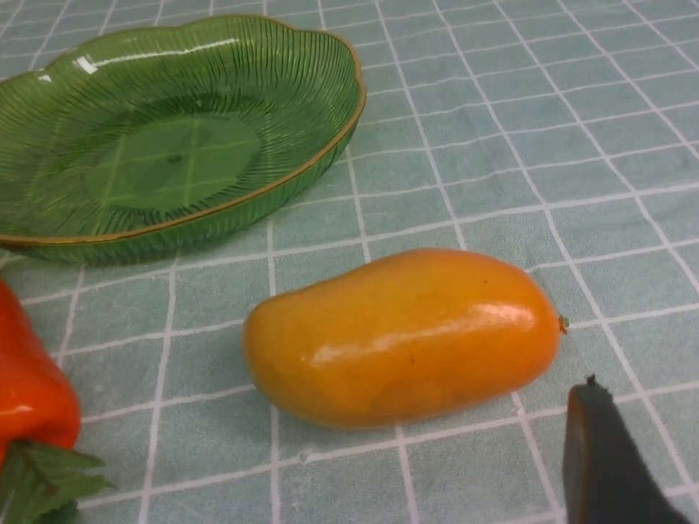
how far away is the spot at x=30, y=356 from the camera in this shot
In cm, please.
26.9
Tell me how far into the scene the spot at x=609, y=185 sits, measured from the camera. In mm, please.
344
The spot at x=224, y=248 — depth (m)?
0.353
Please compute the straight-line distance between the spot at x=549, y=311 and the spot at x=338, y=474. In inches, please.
3.8
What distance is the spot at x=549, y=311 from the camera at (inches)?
9.4
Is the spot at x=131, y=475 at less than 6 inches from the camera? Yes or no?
no
